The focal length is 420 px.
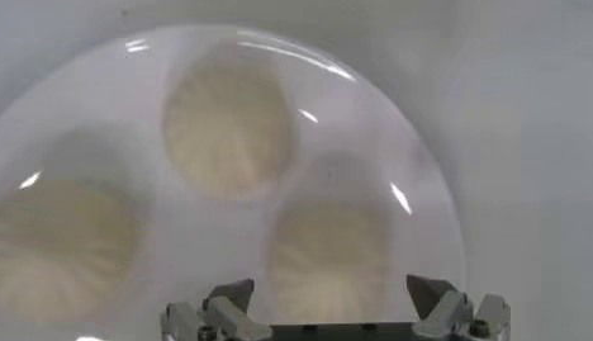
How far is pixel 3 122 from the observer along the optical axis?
0.254 meters

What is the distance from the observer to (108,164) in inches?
10.82

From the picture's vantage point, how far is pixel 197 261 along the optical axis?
274 millimetres

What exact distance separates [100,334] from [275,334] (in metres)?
0.156

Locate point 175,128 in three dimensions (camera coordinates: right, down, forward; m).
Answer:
(-0.080, -0.027, 0.284)

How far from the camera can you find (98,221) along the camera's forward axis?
0.241 m

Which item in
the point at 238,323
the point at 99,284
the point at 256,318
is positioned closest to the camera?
the point at 238,323

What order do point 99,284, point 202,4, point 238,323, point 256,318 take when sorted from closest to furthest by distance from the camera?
point 238,323
point 99,284
point 256,318
point 202,4

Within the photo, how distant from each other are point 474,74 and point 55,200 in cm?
29.9

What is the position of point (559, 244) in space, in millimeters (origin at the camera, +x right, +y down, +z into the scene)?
(198, 55, 299)

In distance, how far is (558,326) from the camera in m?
0.287

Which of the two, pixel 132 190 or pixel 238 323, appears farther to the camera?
pixel 132 190

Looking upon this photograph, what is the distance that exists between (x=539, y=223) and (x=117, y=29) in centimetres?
33.6

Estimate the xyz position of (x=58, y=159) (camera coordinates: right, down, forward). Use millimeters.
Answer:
(-146, -7, 265)

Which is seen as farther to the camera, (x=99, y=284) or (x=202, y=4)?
(x=202, y=4)

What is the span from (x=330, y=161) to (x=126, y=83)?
0.141 m

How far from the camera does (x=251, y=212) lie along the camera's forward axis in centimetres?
28.3

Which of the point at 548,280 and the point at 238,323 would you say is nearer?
the point at 238,323

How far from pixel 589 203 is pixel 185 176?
0.993 feet

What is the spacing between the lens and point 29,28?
0.297 m

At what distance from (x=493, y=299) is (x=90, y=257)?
0.206 m

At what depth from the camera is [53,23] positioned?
300 millimetres

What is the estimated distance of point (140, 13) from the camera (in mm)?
307
